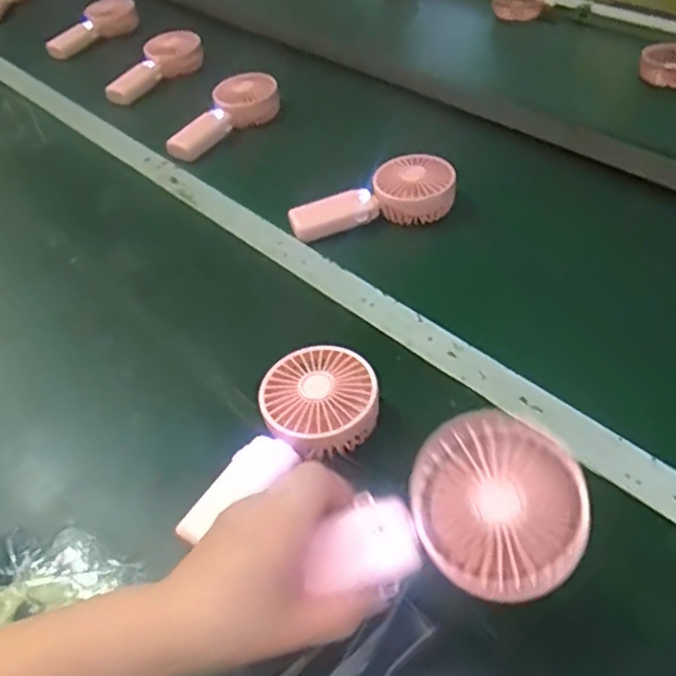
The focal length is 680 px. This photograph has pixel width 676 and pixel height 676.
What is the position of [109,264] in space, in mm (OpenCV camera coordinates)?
(-233, -75, 697)

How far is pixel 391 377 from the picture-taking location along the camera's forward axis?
577mm

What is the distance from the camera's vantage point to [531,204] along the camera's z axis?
0.767m

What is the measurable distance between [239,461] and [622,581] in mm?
265

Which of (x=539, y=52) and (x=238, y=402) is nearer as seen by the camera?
(x=238, y=402)

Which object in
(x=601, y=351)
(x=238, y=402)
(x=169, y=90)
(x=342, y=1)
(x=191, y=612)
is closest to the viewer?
(x=191, y=612)

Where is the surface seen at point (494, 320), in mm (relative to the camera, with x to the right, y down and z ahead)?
(179, -21, 783)

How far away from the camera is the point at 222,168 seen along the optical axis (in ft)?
3.022

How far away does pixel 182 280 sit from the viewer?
0.677 meters

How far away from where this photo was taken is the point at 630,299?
750 millimetres

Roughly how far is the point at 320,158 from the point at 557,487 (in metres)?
0.654

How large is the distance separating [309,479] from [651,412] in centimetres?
51.1

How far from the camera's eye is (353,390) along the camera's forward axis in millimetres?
508

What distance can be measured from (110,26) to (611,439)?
3.585 feet

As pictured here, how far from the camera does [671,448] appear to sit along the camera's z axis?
28.75 inches

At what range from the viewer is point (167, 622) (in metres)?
0.335

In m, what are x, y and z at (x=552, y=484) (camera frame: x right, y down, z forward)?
(0.108, 0.074, 0.345)

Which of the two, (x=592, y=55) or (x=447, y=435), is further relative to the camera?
(x=592, y=55)

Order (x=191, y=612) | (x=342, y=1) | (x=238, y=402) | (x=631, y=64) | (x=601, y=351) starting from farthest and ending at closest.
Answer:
(x=342, y=1) → (x=631, y=64) → (x=601, y=351) → (x=238, y=402) → (x=191, y=612)

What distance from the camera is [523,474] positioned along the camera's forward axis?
13.78 inches

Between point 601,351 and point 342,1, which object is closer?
point 601,351

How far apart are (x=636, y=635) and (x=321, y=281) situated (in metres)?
0.399

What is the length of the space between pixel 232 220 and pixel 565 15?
746mm
